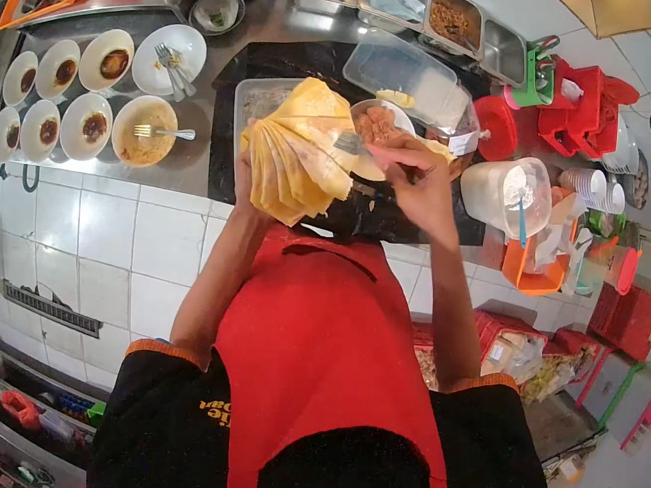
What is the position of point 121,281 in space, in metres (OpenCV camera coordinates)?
(-1.143, 0.207, 1.434)

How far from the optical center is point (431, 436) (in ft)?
0.761

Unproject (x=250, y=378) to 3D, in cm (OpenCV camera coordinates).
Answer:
(-6.8, 12.5, 25.7)

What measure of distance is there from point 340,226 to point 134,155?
51.9 cm

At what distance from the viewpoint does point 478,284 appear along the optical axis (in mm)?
1822

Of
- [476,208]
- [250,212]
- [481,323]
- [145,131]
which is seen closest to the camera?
[250,212]

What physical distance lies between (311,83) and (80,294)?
6.132 feet

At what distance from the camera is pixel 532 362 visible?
1.644m

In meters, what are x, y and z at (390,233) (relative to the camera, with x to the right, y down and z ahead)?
(0.152, -0.025, 0.700)

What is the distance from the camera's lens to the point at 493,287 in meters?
1.828

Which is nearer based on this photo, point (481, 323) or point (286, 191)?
point (286, 191)

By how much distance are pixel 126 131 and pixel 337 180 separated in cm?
51.7

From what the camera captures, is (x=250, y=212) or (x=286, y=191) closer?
(x=286, y=191)

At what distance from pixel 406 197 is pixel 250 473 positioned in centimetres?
32.6

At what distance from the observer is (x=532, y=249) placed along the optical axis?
687 millimetres

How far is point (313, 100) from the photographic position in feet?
1.060

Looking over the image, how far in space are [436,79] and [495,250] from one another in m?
0.486

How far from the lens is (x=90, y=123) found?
51.4 cm

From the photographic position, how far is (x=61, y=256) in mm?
1327

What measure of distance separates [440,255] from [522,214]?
0.361 metres

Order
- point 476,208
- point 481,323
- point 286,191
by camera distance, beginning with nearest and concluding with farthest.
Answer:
point 286,191, point 476,208, point 481,323

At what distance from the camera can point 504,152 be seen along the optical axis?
0.720m

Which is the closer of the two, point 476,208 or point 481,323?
point 476,208
